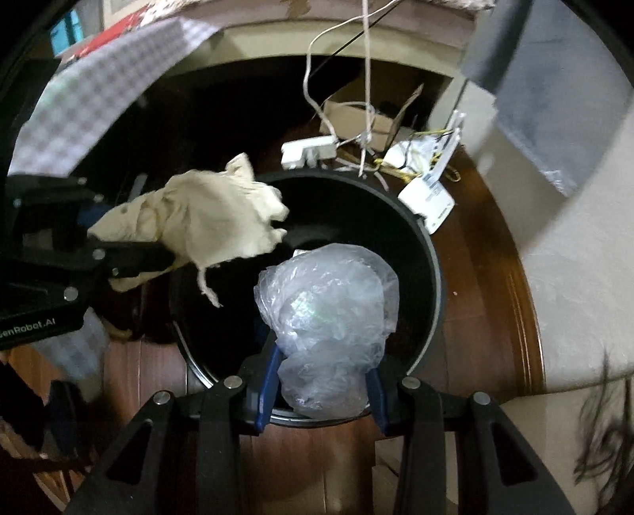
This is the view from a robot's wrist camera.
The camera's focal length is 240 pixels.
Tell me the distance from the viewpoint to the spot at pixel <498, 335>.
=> 40.1 cm.
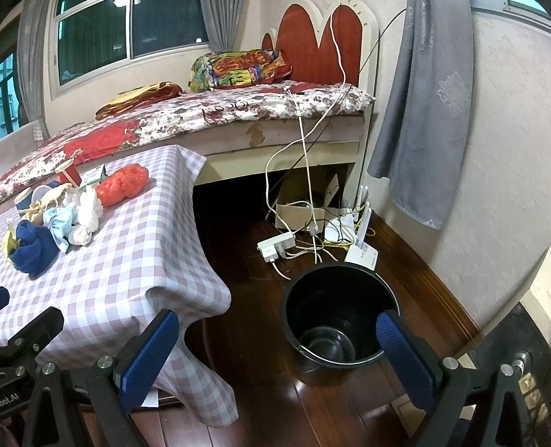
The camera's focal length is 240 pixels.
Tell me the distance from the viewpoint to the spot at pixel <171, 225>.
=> 31.5 cm.
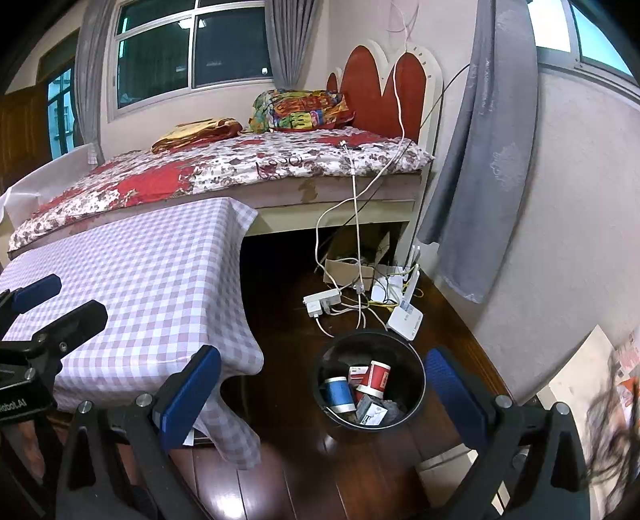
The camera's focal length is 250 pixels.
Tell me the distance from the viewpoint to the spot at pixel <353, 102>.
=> 126.1 cm.
